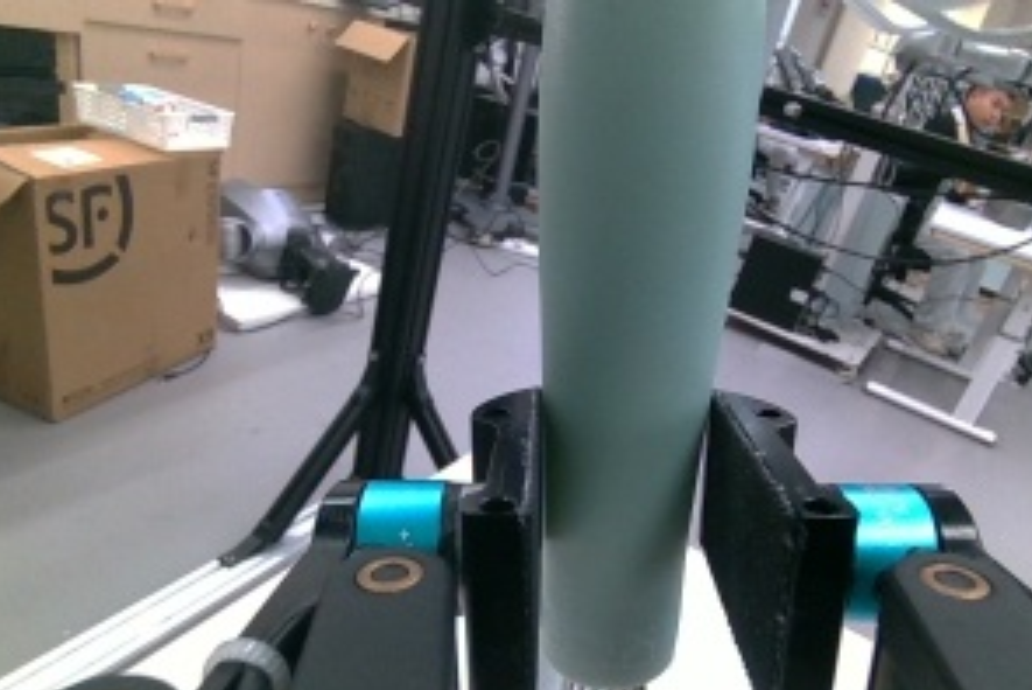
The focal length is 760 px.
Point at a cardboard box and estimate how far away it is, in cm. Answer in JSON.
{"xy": [71, 215], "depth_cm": 146.6}
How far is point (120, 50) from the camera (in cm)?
229.3
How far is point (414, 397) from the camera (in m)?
1.450
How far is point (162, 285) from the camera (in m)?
1.777
